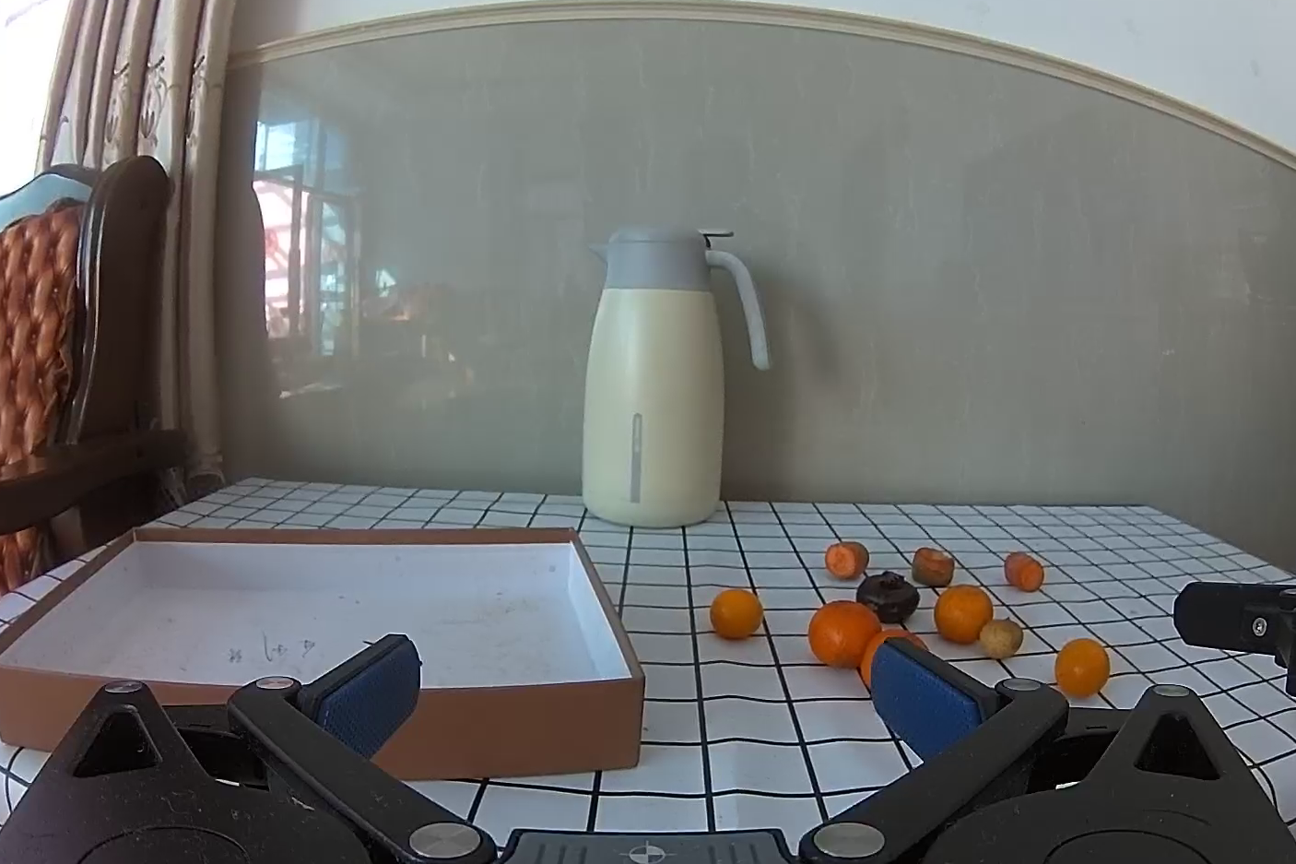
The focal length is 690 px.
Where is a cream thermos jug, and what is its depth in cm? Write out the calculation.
Pixel: (653, 384)
Edges: (664, 527), (690, 228)
Size in the image = sqrt((690 - 664)^2 + (527 - 228)^2) = 300 px
Physical size: about 27.3 cm
Distance from the camera = focal length * physical size / size in the image = 690 * 27.3 / 300 = 62.8 cm
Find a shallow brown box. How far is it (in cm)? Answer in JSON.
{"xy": [317, 633], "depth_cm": 38.1}
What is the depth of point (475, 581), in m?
0.458
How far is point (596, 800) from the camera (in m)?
0.261
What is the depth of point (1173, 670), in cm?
34.0
